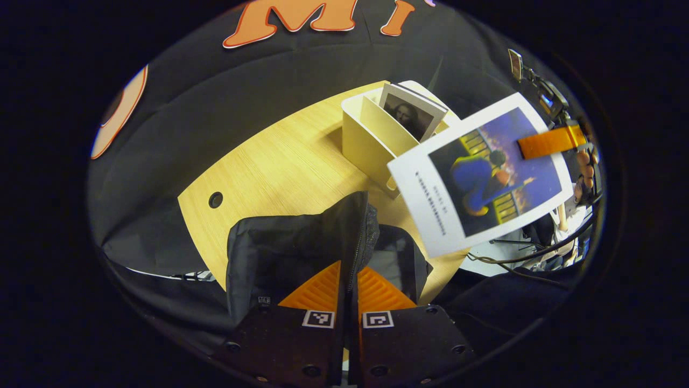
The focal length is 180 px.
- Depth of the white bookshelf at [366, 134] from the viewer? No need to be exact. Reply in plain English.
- The white bookshelf at [366, 134] appears at a camera distance of 34 cm.
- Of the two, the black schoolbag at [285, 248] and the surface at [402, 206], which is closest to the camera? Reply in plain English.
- Looking at the black schoolbag at [285, 248] and the surface at [402, 206], the camera sits closer to the black schoolbag at [285, 248].
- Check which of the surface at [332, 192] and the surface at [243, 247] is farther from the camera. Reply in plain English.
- Checking the surface at [332, 192] against the surface at [243, 247], the farther from the camera turns out to be the surface at [332, 192].
